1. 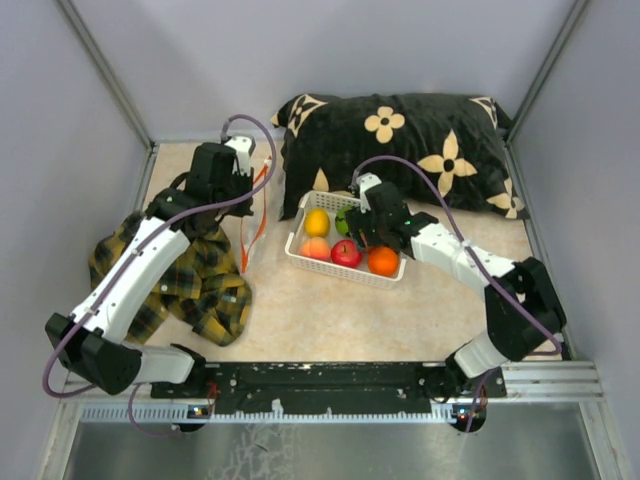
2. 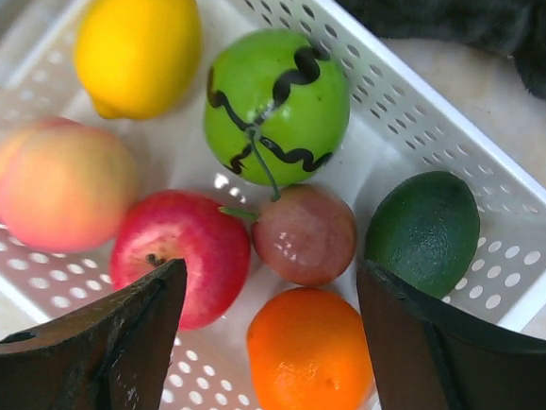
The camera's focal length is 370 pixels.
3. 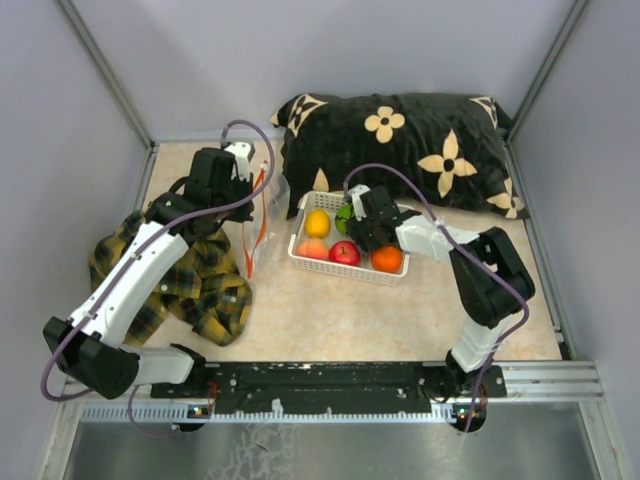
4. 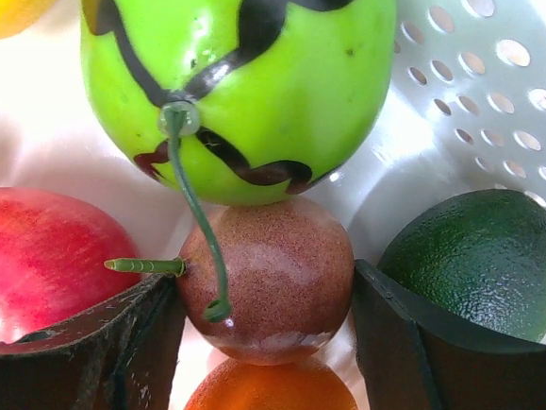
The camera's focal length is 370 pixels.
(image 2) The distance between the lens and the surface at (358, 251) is twenty-five centimetres.
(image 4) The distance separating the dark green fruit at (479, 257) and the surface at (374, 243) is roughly five centimetres.
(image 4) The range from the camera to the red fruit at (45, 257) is ten centimetres.
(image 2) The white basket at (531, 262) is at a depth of eighteen centimetres.
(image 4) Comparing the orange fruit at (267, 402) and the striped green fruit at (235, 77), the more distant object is the orange fruit.
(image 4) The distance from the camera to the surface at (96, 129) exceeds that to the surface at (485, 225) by two centimetres.
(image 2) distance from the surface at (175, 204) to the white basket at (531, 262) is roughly eighteen centimetres
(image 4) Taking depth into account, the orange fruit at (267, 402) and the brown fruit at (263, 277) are five centimetres apart.
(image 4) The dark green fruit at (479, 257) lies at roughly twelve centimetres from the camera.
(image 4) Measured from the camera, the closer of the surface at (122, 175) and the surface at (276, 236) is the surface at (276, 236).
